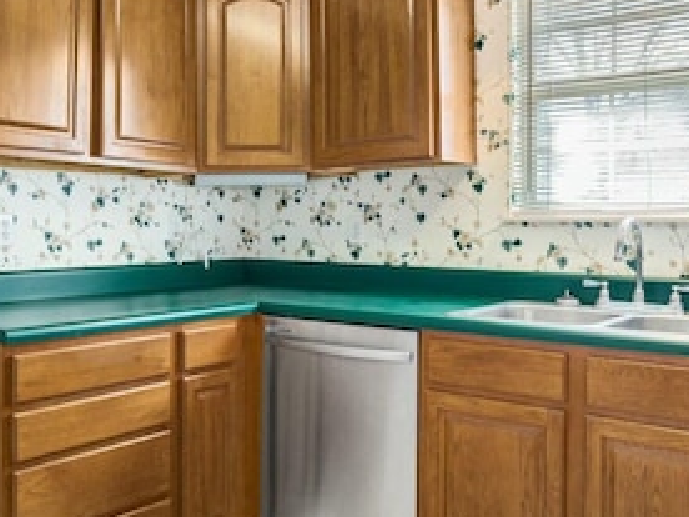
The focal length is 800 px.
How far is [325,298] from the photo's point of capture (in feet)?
9.61

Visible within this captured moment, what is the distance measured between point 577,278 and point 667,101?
641 millimetres

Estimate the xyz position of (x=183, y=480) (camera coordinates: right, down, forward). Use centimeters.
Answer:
(-53, 72, 259)

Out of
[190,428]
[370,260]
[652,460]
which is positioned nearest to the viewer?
[652,460]

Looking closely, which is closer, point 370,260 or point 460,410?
point 460,410

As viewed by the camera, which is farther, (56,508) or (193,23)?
(193,23)

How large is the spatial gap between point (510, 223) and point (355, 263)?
0.69m

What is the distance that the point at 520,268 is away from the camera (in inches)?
117

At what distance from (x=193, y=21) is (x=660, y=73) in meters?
1.64

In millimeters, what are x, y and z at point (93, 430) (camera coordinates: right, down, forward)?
(-733, 499, 2274)

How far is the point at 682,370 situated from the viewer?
6.82ft

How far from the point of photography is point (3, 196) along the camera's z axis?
266 cm

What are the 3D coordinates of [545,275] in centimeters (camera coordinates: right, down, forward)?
(68, 6, 289)

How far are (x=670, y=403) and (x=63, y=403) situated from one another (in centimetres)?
158

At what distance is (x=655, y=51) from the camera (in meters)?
2.75

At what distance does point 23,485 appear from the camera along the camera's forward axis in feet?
6.85

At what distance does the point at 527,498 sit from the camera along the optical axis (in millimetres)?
2334

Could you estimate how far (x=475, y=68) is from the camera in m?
3.04

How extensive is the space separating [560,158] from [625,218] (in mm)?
352

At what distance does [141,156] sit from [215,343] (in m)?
0.72

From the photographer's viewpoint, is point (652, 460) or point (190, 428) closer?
point (652, 460)

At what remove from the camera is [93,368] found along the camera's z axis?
7.40 ft

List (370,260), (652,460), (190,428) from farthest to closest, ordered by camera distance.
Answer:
1. (370,260)
2. (190,428)
3. (652,460)
